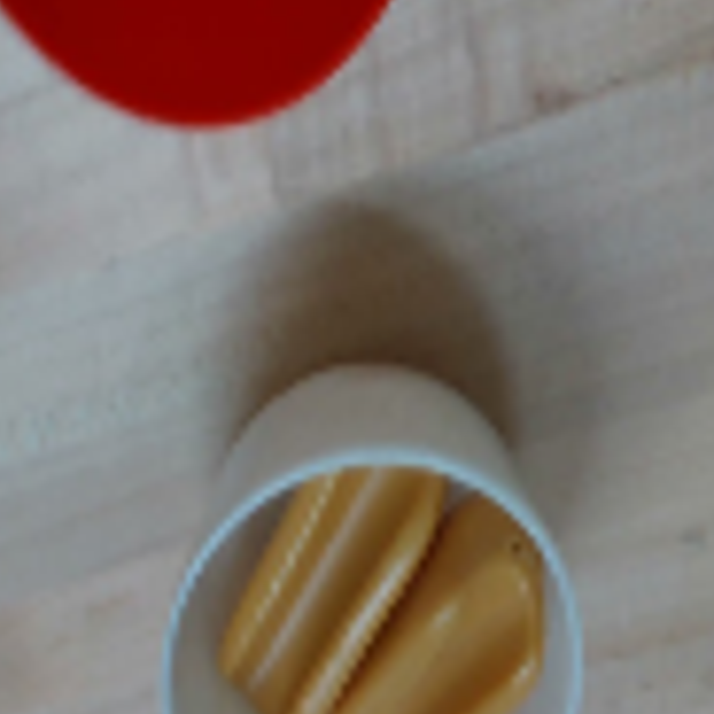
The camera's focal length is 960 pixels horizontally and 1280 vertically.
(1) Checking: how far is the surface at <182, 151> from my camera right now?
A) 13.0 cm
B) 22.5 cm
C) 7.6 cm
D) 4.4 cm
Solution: B
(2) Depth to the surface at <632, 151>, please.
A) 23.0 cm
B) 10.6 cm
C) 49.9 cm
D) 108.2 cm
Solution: A
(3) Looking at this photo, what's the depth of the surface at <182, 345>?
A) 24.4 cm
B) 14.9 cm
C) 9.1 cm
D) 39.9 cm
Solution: A
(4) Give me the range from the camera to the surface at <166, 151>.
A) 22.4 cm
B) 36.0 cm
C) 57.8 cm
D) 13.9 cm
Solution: A
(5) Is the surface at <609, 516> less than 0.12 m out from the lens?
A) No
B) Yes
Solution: A
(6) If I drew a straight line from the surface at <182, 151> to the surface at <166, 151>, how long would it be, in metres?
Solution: 0.004 m
